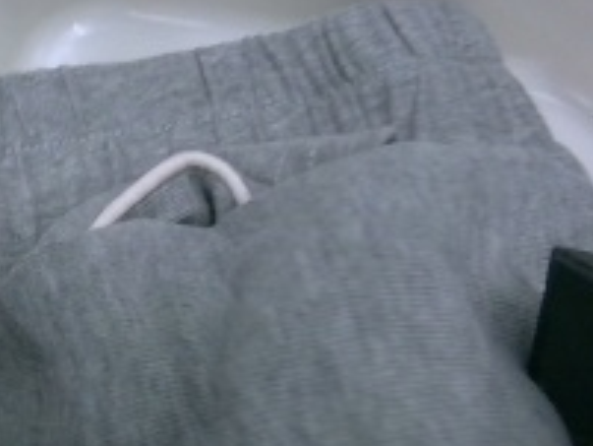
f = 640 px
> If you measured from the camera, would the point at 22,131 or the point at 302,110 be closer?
The point at 22,131
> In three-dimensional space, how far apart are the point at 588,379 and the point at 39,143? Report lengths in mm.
109 millimetres
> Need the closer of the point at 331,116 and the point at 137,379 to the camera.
The point at 137,379
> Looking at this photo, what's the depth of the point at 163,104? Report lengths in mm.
150 millimetres
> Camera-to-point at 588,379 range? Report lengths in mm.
86 millimetres
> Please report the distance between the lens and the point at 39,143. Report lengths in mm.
134 millimetres
